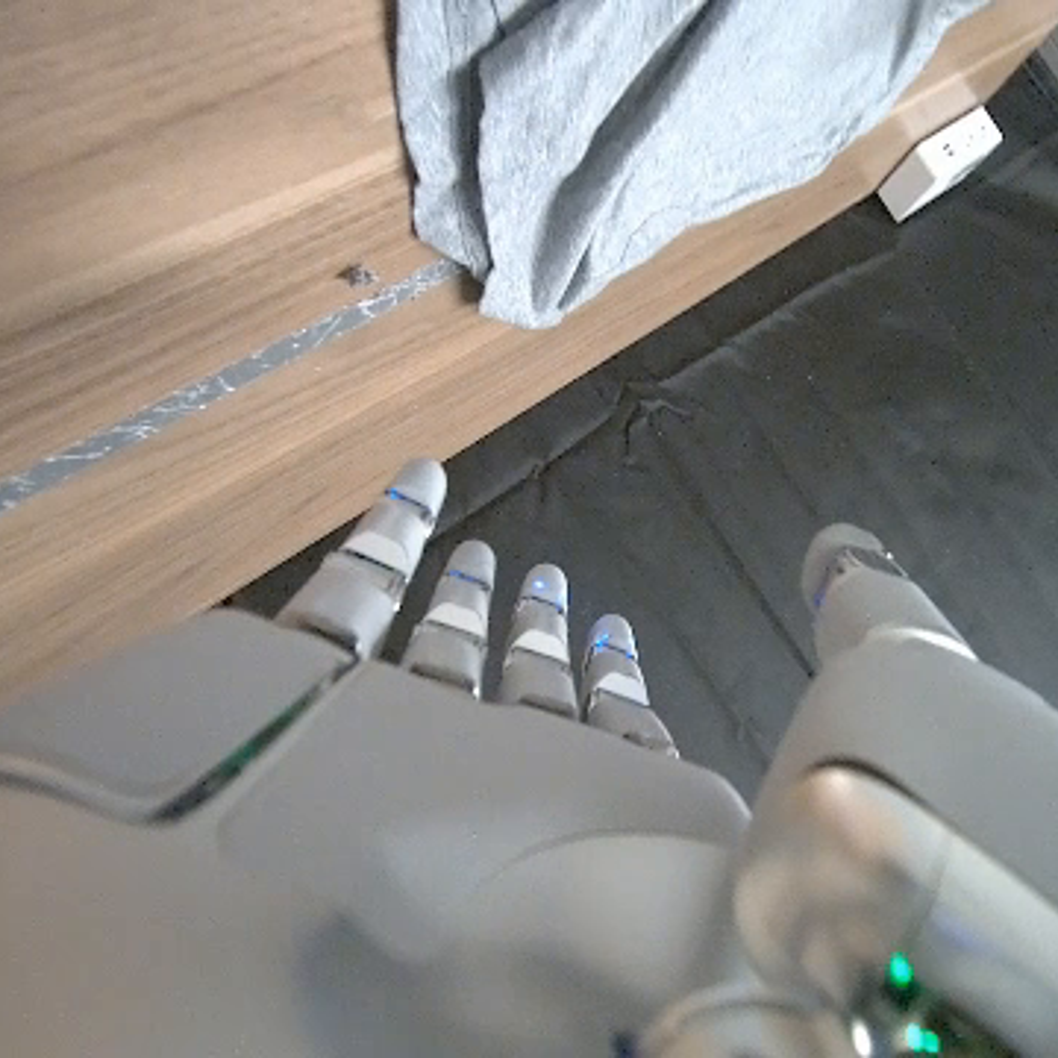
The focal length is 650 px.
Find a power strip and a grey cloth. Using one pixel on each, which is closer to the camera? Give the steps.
Power strip: at (956, 148), depth: about 74.8 cm
Grey cloth: at (592, 177), depth: about 30.7 cm
Comparison: 30.7 < 74.8
Closer to the camera: grey cloth
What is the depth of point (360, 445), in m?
0.423
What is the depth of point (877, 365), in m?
0.710
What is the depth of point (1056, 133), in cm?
88.5
